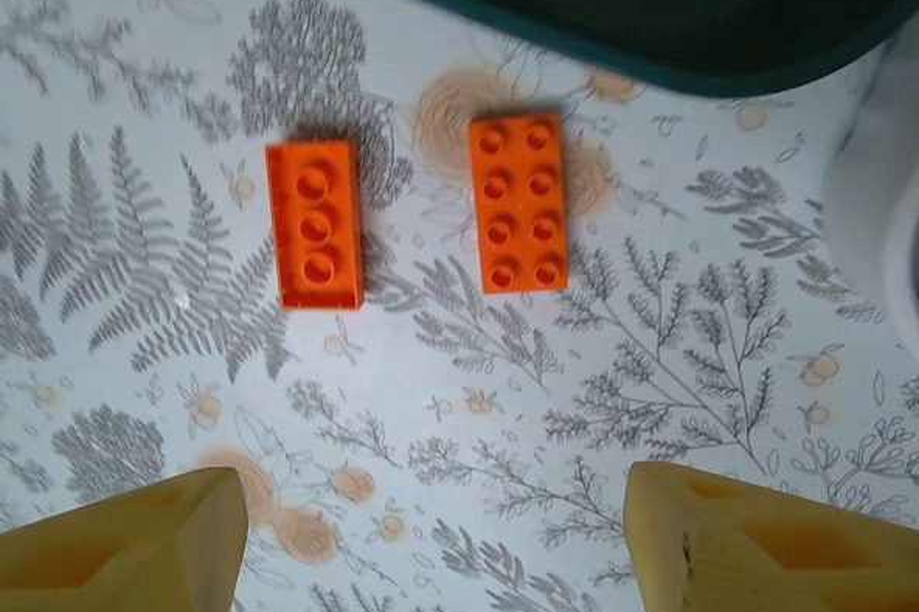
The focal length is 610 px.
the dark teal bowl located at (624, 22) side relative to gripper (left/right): right
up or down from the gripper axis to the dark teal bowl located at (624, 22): up
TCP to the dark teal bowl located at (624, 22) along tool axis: 15 cm
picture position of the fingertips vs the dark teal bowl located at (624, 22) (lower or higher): lower
